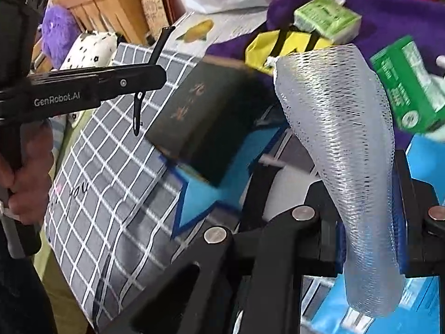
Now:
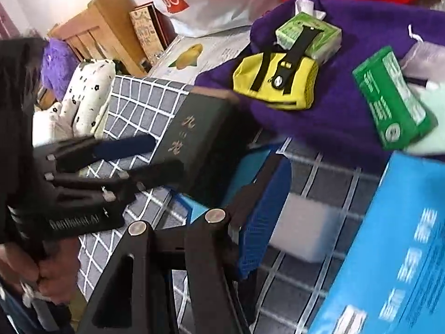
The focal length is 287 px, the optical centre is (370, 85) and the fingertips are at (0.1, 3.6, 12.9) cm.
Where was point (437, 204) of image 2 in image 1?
out of view
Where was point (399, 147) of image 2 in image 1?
[419, 132]
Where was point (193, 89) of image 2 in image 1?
[203, 59]
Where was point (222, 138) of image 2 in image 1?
[230, 108]
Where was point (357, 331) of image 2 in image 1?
[370, 320]
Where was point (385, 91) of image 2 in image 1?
[404, 78]
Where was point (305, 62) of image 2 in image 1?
[323, 43]
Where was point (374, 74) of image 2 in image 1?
[393, 61]
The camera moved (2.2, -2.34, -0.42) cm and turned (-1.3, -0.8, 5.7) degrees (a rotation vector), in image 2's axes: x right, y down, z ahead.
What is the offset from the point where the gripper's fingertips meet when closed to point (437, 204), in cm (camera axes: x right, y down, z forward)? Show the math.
Same point in image 1: out of view, so can't triangulate
Depth ≈ 17.6 cm
Right of the camera ≈ 4.4 cm
Down from the camera ≈ 7.9 cm
Offset = (right, down, depth) - fingertips = (4.4, 7.9, 17.6) - (0.1, 3.6, 12.9) = (4.3, 4.3, 4.7) cm
Between the fingers? no
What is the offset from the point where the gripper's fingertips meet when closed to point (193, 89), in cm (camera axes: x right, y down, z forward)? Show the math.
Same point in image 1: (203, 59)
Lens distortion: too large to triangulate
Depth ≈ 29.1 cm
Right of the camera ≈ -20.9 cm
Down from the camera ≈ 0.5 cm
Offset = (right, down, depth) - fingertips = (-20.9, 0.5, 29.1) - (0.1, 3.6, 12.9) = (-21.0, -3.1, 16.2) cm
Between the fingers? no
